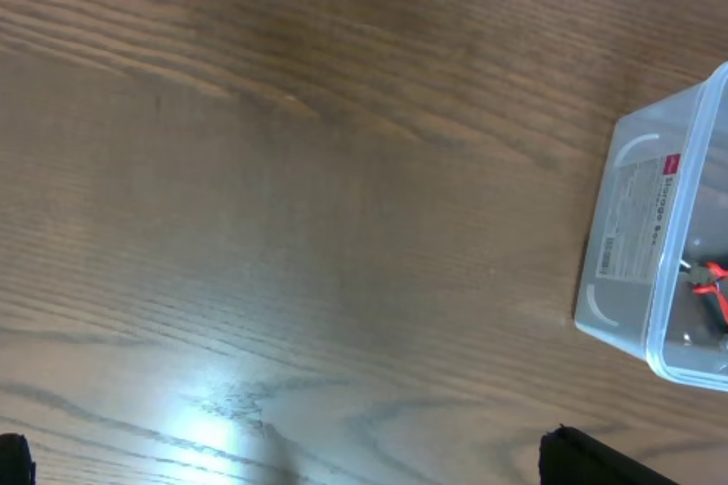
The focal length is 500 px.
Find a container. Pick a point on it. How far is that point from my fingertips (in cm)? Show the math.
Where the fingertips would meet: at (298, 459), depth ≈ 9.5 cm
Container: at (696, 145), depth ≈ 27.9 cm
Forward = object depth − fingertip depth = 27.9 − 9.5 = 18.4 cm
Right of the fingertips ≈ 22.3 cm
Down from the fingertips ≈ -11.2 cm
Total distance = √(forward² + right² + down²) = √(18.4² + 22.3² + (-11.2)²) = 31.0 cm
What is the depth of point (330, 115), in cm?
35.9
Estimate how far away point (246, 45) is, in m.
0.351
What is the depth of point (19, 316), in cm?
35.8
